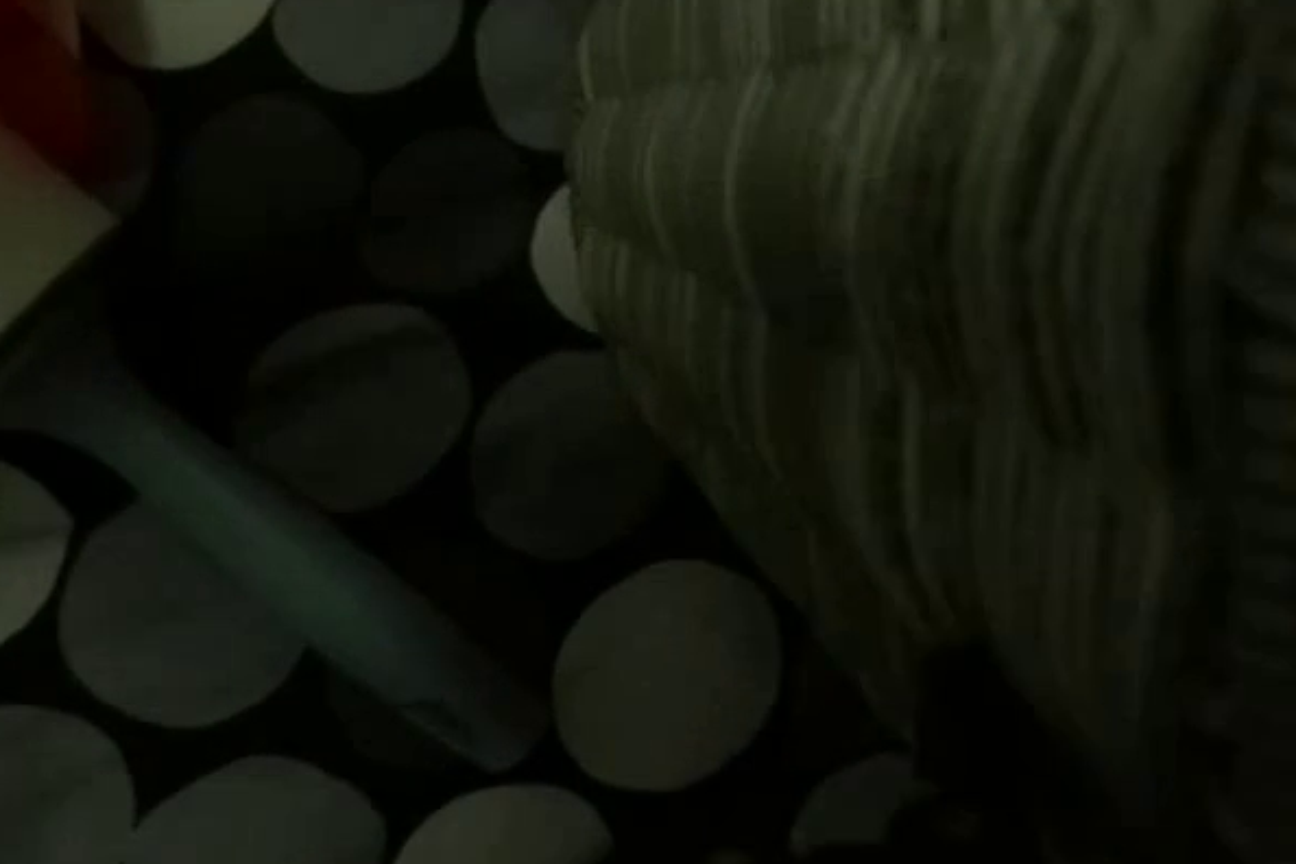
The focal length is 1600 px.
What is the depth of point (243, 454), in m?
0.341
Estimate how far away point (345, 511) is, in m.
0.348
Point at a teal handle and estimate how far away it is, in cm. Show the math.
Position in the image: (66, 393)
Endpoints: (13, 360), (547, 724)
Span in the image = √((547 - 13)² + (724 - 360)²) = 646 px
Actual span ≈ 12.7 cm
Depth = focal length × actual span / span in the image = 1600 × 12.7 / 646 = 31.5 cm
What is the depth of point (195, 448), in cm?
32.2
